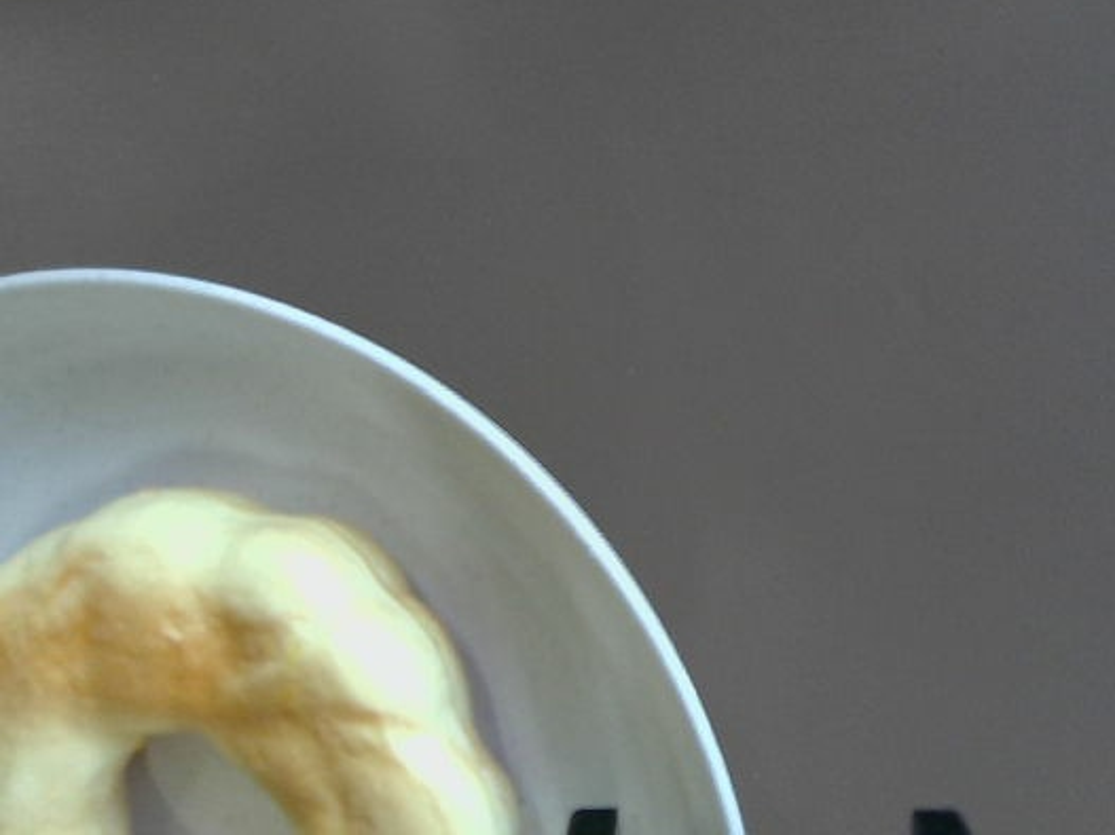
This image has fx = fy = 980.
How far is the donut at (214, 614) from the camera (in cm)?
15.0
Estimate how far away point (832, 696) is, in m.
0.25
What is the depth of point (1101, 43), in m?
0.23
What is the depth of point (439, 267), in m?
0.29
